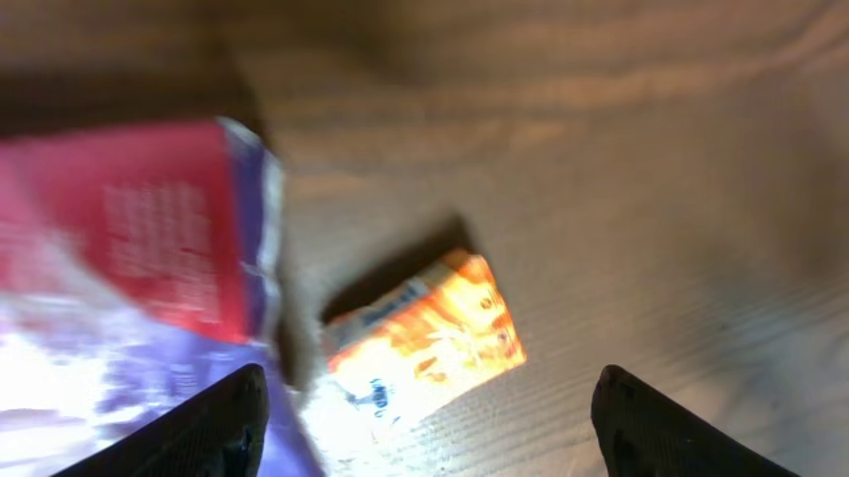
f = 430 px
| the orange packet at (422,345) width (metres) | 0.049 |
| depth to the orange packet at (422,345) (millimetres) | 165 |
